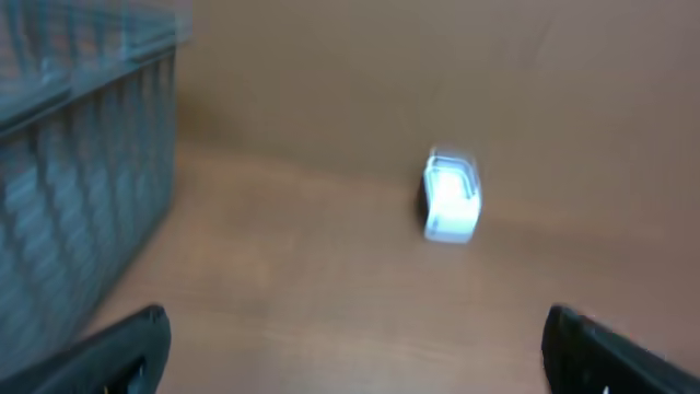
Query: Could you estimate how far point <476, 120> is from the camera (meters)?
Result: 0.679 m
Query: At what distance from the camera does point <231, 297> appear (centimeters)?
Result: 42.7 cm
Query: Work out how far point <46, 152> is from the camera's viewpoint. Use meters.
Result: 0.263 m
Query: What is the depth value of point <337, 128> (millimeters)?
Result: 703 mm
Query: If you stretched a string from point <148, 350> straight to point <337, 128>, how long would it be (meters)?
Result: 0.642 m
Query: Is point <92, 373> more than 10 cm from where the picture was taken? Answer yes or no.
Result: no
